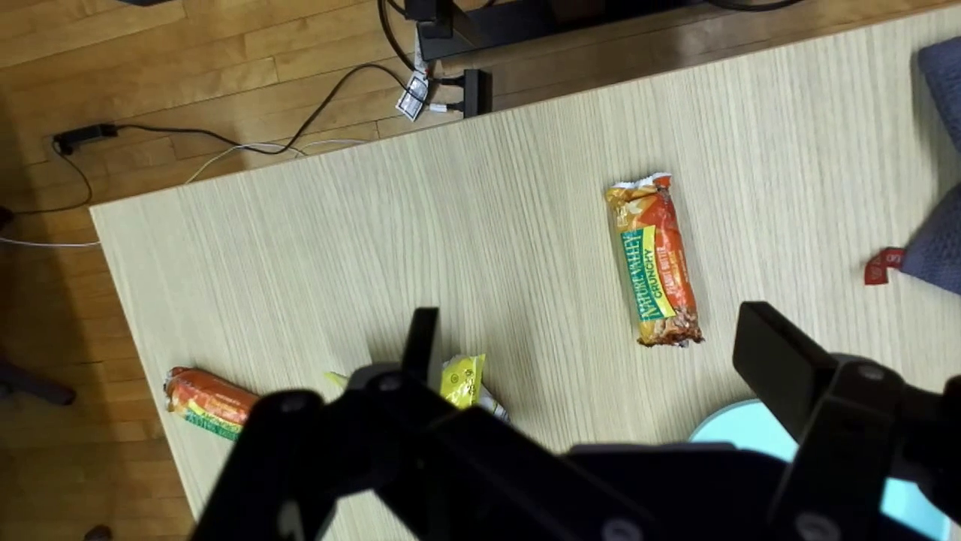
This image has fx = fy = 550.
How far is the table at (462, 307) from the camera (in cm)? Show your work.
Physical size ~ 65.5 cm
Endpoints: (149, 380), (931, 199)
Apparent size = sqrt((931 - 149)**2 + (380 - 199)**2) = 803 px
Distance = focal length * physical size / apparent size = 550 * 65.5 / 803 = 44.9 cm
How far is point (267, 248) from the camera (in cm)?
46.7
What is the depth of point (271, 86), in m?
1.180
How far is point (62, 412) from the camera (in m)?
1.519
